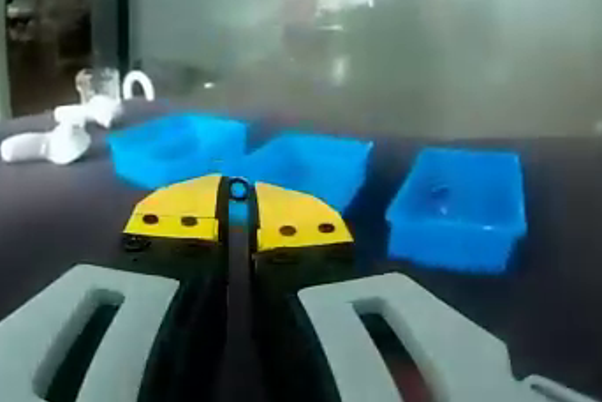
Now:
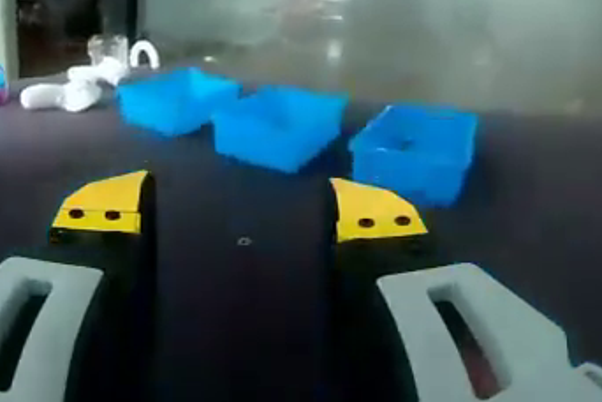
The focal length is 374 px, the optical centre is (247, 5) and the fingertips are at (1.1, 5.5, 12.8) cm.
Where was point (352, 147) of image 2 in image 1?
[390, 216]
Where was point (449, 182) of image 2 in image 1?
[498, 248]
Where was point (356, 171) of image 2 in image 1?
[390, 239]
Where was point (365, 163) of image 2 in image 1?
[404, 236]
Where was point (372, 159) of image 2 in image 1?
[410, 232]
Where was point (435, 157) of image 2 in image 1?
[480, 220]
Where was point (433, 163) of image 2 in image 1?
[481, 228]
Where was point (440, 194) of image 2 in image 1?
[488, 261]
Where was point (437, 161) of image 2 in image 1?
[482, 224]
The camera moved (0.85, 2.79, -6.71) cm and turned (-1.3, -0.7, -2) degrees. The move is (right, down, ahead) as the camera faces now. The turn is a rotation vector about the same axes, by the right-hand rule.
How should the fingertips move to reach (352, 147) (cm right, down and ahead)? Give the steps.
In image 1: (390, 216)
Lens distortion: too large to triangulate
Estimated depth ≈ 33.3 cm
Right of the camera ≈ 10.2 cm
Down from the camera ≈ 13.7 cm
Offset = (right, down, depth) − fingertips = (10.2, 13.7, 33.3) − (1.1, 5.5, 12.8) = (9.1, 8.2, 20.5) cm
Between the fingers? no
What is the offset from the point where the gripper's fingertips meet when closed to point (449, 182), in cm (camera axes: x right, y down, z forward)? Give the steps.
In image 1: (498, 248)
Lens distortion: too large to triangulate
Estimated depth ≈ 27.3 cm
Right of the camera ≈ 18.2 cm
Down from the camera ≈ 15.9 cm
Offset = (right, down, depth) − fingertips = (18.2, 15.9, 27.3) − (1.1, 5.5, 12.8) = (17.1, 10.4, 14.5) cm
Between the fingers? no
